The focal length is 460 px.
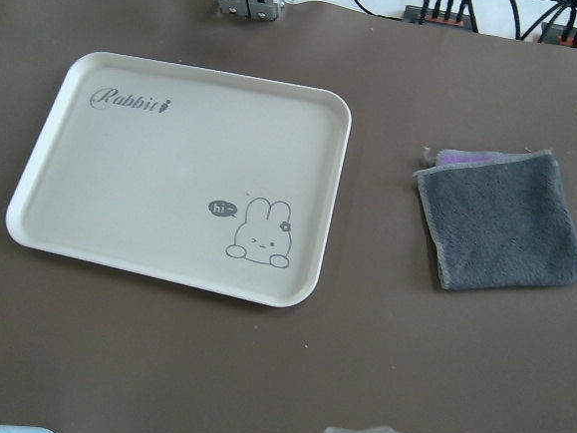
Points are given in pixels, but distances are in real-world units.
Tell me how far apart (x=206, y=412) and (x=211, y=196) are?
0.193 metres

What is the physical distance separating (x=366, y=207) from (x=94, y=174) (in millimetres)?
272

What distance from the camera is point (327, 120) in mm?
463

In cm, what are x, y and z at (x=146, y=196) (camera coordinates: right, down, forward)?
(-13.9, -2.0, 45.1)

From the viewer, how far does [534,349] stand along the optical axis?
0.386 meters

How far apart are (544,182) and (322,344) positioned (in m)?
0.248

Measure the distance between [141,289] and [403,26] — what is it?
0.382 meters

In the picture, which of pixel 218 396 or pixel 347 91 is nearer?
pixel 218 396

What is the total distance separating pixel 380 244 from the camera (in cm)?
42.2

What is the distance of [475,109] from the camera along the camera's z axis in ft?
1.506

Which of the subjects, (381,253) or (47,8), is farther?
(47,8)

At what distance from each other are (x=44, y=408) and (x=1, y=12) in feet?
1.475

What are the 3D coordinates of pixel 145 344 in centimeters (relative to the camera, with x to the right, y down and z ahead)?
(-12.6, 11.3, 40.8)

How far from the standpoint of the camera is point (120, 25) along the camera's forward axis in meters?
0.520

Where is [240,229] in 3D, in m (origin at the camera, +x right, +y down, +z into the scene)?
(-0.045, 0.013, 0.434)

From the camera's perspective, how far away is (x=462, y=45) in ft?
1.584

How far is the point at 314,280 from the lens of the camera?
0.404 metres

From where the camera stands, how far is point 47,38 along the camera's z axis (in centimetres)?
52.1

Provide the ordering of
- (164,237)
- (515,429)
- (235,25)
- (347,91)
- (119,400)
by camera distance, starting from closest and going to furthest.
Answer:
(515,429) → (119,400) → (164,237) → (347,91) → (235,25)

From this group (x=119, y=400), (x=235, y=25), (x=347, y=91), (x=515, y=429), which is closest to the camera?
(x=515, y=429)

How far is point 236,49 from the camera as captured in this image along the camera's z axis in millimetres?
498

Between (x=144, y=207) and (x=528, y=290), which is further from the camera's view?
(x=144, y=207)

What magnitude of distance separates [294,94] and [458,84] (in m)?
0.168
